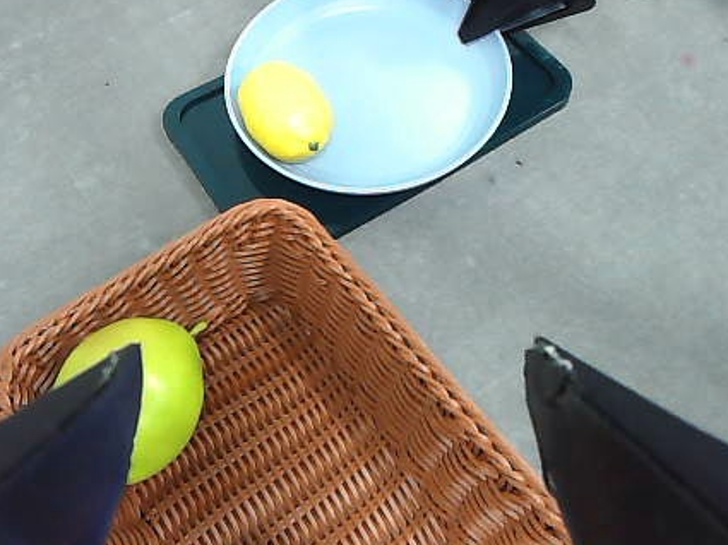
Input: You're trying to reach the black tray at (233, 175). Move left or right?
Output: Left.
Input: How far is the green apple at (173, 389) in front of your fingers, counting only the direction they point? (in millimetres)
Output: Around 217 mm.
Input: Relative to the gripper, where exactly is the basket at (341, 475): left/right, above/below, ahead/behind? (in millimetres)
Output: Right: 1 mm, down: 5 mm, back: 21 mm.
Input: Does the TCP fall short of the black tray at (233, 175) after 200 mm along its heading? Yes or no?
Output: Yes.
Input: L/R offset to the lemon at (286, 113) from the tips? (in millimetres)
Output: Left: 32 mm.
Input: How far apart sideways are the gripper tips and the green apple at (173, 389), and in what direction? (in millimetres)
Output: Left: 81 mm.
